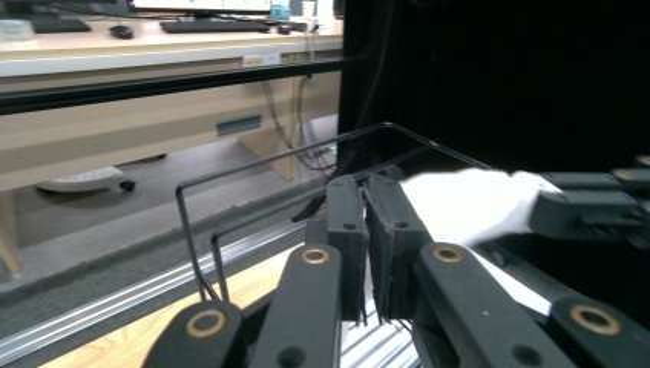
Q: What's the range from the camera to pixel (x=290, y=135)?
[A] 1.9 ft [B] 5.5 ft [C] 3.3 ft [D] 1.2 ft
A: [B]
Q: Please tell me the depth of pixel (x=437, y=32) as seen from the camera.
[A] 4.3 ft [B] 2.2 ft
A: [A]
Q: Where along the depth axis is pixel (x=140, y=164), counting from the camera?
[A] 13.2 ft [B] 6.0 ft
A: [B]
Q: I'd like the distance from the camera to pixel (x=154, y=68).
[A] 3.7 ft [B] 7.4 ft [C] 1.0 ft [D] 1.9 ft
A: [A]
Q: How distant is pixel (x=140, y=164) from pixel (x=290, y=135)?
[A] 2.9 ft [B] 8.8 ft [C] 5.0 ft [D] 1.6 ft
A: [A]
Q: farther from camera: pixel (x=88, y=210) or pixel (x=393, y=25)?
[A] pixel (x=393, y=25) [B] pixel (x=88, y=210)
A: [B]
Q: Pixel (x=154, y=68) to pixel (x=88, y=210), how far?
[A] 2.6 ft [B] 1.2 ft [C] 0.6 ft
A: [A]
